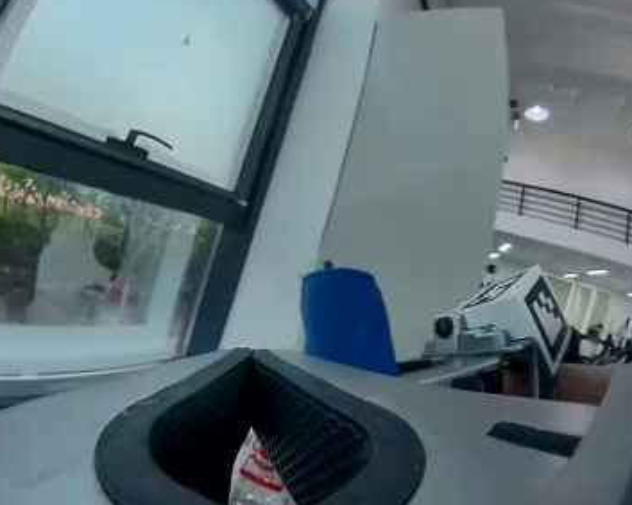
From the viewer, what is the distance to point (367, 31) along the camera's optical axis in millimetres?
802

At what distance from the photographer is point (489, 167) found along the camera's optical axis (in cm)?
64.3

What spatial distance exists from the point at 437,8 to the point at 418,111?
4.965 ft

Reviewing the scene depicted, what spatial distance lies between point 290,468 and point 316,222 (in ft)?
2.49

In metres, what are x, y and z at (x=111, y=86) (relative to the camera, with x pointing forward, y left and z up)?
(0.458, 0.480, 0.406)

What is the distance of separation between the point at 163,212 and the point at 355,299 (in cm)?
78.1

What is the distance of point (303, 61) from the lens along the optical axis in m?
0.90

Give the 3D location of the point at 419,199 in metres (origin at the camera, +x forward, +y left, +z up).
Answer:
(0.716, -0.277, 0.134)

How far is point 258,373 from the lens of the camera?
10.0 centimetres

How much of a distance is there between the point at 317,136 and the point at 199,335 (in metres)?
0.84

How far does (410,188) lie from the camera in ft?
2.39

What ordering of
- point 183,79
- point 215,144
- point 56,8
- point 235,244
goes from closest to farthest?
point 56,8
point 183,79
point 215,144
point 235,244

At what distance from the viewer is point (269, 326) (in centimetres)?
85.9

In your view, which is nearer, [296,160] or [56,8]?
[56,8]

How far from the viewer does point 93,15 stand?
1.140 ft

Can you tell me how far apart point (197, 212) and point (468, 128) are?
79.8 cm

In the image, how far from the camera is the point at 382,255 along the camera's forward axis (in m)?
0.74

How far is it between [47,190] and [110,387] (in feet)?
2.31

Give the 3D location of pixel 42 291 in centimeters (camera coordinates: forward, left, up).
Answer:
(48.1, 69.9, -12.9)

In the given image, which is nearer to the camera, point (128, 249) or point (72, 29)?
point (72, 29)

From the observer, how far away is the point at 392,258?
734mm

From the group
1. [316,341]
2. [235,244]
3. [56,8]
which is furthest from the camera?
[235,244]
